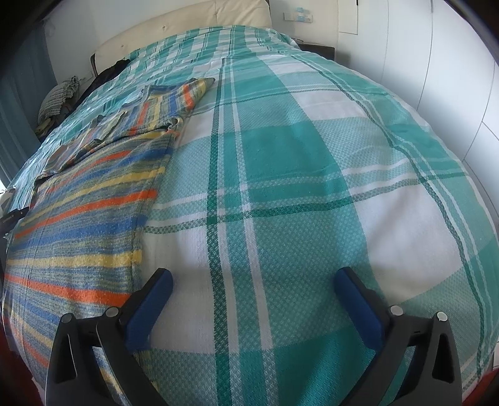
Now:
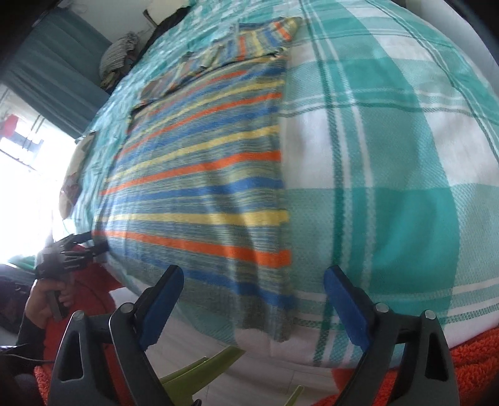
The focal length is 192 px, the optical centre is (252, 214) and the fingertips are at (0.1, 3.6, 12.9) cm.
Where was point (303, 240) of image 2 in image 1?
out of view
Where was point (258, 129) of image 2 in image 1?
[118, 253]
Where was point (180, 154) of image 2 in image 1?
[52, 265]
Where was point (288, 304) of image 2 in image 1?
out of view
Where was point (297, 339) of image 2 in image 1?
out of view
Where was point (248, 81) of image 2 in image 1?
[125, 168]
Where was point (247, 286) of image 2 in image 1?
out of view
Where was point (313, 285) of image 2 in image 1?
out of view
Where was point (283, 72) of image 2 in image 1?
[167, 155]
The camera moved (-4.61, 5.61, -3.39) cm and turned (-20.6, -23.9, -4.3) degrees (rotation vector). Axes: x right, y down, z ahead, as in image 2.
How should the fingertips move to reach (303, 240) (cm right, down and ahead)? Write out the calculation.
Match in image 1: out of view, so can't triangulate
Depth by eye ≈ 13.0 cm
Right of the camera = (x - centre x) × depth / focal length = (303 - 252) × 13.0 / 192 = 3.5 cm
Down from the camera = (y - centre y) × depth / focal length = (240 - 214) × 13.0 / 192 = 1.8 cm
From the fingertips = (right, down, depth) - fingertips = (3.5, 1.8, 13.0) - (0.1, 3.6, 12.9) = (3.4, -1.8, 0.1) cm
Would closing now pinch that exact spot? maybe
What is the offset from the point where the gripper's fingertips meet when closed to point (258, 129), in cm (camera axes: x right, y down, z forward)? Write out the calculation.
Match in image 1: (118, 253)
Lens distortion: too large to triangulate
Depth by eye ≈ 16.9 cm
Right of the camera ≈ 0.5 cm
Down from the camera ≈ -8.1 cm
From the fingertips = (right, down, depth) - fingertips = (0.5, -8.1, 16.9) - (0.1, 3.6, 12.9) = (0.4, -11.7, 4.0) cm
Would closing now pinch that exact spot? no
